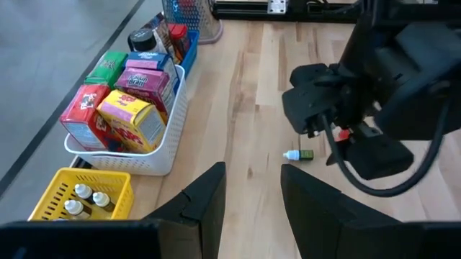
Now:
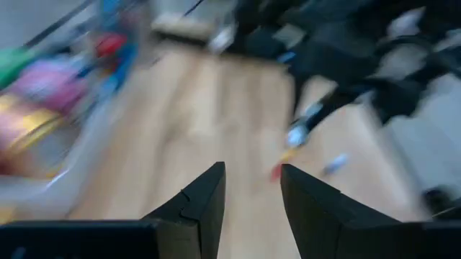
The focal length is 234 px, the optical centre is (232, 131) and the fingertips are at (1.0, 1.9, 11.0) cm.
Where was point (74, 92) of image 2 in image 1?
[158, 81]
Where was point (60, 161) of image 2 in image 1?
[157, 136]
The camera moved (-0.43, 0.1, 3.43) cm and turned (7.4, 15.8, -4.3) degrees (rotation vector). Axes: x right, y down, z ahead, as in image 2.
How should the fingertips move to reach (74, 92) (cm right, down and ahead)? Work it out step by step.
Match in image 1: (158, 81)
Lens distortion: small, but the point shifts too little to triangulate reliably
Estimated depth ≈ 27.7 cm
Right of the camera ≈ -18.9 cm
Down from the camera ≈ -4.7 cm
From the fingertips = (right, down, depth) - fingertips = (-18.9, -4.7, 27.7) - (1.0, 1.9, 11.0) = (-19.9, -6.6, 16.7) cm
Between the fingers? no
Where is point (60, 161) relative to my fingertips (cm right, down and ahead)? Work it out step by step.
Match in image 1: (157, 136)
Lens distortion: small, but the point shifts too little to triangulate reliably
Estimated depth ≈ 26.8 cm
Right of the camera ≈ -19.9 cm
Down from the camera ≈ 3.5 cm
From the fingertips = (right, down, depth) - fingertips = (-19.9, 3.5, 26.8) - (1.0, 1.9, 11.0) = (-20.9, 1.6, 15.8) cm
Between the fingers? no
